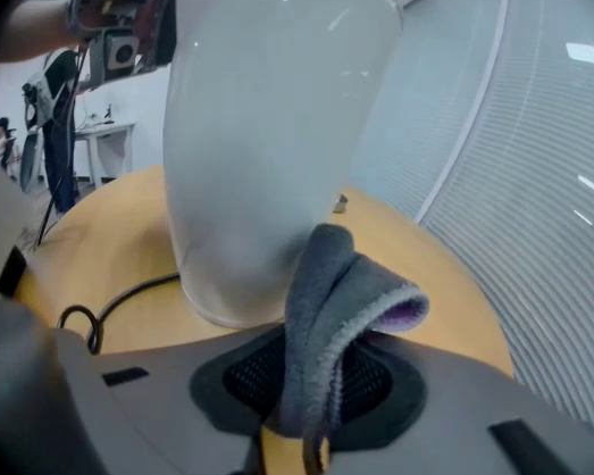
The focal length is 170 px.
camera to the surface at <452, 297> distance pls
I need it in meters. Maybe 0.282 meters.
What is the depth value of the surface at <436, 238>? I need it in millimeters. 530 millimeters or so.
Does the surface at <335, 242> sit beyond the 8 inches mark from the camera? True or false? false
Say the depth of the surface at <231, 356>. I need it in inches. 2.5 inches or so.
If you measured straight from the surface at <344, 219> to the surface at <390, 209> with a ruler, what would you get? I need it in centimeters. Around 31.7 centimeters.
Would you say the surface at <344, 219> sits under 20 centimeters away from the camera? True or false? false
